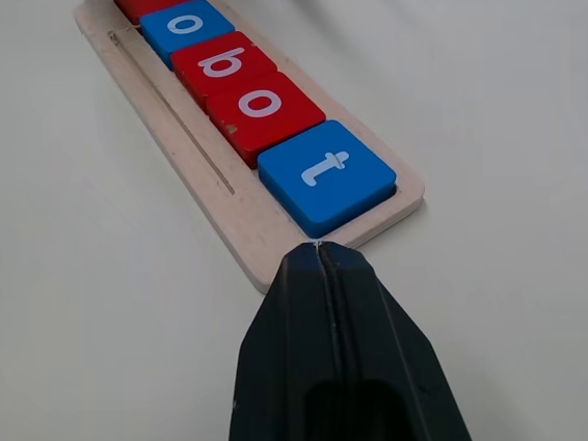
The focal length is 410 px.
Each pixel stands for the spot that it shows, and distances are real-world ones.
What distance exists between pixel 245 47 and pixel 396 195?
8.4 centimetres

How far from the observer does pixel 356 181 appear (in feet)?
0.399

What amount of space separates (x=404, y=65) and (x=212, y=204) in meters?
0.099

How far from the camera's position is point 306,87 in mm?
153

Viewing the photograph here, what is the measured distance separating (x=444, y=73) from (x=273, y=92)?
70 mm

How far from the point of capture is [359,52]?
172mm

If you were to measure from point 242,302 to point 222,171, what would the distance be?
43 mm

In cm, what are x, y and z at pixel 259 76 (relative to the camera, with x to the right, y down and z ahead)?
(-1.3, -5.2, 14.8)

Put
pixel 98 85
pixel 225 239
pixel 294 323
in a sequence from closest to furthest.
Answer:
pixel 294 323 → pixel 225 239 → pixel 98 85

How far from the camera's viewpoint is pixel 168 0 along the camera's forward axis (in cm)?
17.8

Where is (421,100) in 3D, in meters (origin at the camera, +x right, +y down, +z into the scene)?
(0.047, -0.045, 0.154)

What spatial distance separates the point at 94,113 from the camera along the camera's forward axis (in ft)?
0.510

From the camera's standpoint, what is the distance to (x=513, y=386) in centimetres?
10.0

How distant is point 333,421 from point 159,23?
0.546ft

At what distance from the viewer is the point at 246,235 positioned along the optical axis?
12.0 cm

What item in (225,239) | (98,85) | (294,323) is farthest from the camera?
(98,85)

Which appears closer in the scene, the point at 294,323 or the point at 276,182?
the point at 294,323

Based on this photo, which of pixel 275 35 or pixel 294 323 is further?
pixel 275 35

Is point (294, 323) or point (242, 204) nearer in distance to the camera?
point (294, 323)

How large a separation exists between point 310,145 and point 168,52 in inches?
2.89

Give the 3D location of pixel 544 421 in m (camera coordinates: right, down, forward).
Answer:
(0.057, 0.046, 0.096)

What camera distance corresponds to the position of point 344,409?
2.39 inches

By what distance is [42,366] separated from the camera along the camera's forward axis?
0.341 ft
